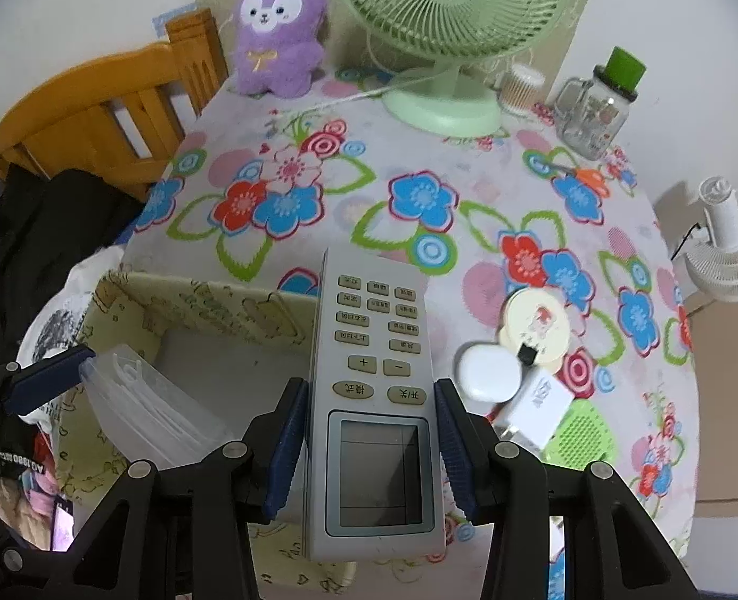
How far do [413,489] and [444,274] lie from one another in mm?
224

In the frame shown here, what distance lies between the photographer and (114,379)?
0.119 m

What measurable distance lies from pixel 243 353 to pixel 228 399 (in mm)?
39

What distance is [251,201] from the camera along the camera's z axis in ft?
1.049

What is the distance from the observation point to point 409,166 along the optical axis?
0.348 meters

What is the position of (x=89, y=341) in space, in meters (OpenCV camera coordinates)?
(-0.187, 0.027, 0.158)

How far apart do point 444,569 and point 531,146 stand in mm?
502

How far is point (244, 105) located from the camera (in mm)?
395

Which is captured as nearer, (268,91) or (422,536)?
(422,536)

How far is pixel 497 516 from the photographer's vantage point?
0.208 feet

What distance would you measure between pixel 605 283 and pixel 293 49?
1.591 feet

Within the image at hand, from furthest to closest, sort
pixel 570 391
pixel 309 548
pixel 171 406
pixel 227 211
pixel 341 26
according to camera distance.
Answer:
pixel 341 26
pixel 227 211
pixel 570 391
pixel 171 406
pixel 309 548

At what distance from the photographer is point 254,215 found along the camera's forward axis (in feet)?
1.024

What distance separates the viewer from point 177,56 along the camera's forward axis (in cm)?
35.3

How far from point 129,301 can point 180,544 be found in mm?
190

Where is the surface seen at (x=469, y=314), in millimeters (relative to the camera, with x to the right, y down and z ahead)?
(89, 13, 279)

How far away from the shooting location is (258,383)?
9.39 inches

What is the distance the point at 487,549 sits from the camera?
197 mm

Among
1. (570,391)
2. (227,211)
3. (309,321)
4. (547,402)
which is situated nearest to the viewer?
(309,321)

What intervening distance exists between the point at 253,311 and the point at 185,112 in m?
0.588

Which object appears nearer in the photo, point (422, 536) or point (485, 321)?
point (422, 536)

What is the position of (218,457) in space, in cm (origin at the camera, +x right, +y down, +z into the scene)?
(-3.9, 4.1, 7.1)

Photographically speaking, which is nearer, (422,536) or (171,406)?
(422,536)
